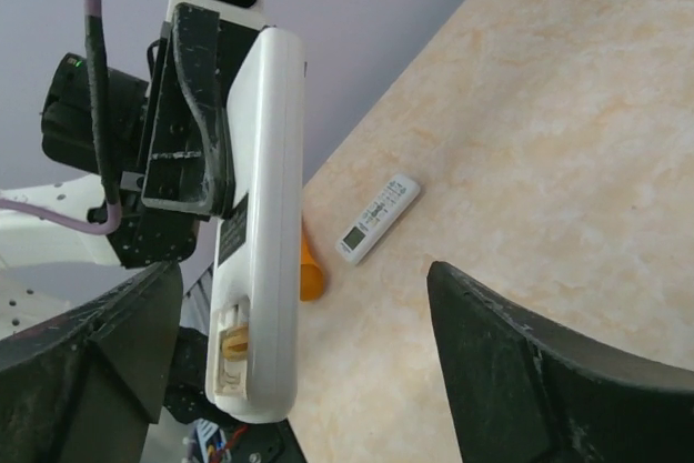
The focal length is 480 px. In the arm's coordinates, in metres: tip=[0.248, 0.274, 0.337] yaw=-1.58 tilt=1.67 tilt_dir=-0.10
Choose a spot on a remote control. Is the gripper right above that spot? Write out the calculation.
Remote control: at (262, 202)
Spot straight below the gripper: (301, 271)
Error right in the image ≈ 0.001 m
Error up in the image ≈ 0.014 m
Image right, in the arm's axes = (cos(yaw), sin(yaw)) = (cos(-1.58), sin(-1.58)) = (-0.009, -1.000)
Image up, in the arm's axes = (-sin(yaw), cos(yaw)) = (1.000, -0.009)
Move = error right · image right + error up · image up = 0.001 · (-0.009, -1.000) + 0.014 · (1.000, -0.009) = (0.014, -0.001) m
Target = tip + move = (0.248, 0.274) + (0.014, -0.001) = (0.262, 0.273) m
Distance to move = √(0.014² + (-0.001)²) = 0.014 m
Lined up (within 0.02 m)? 0.014 < 0.02, so yes
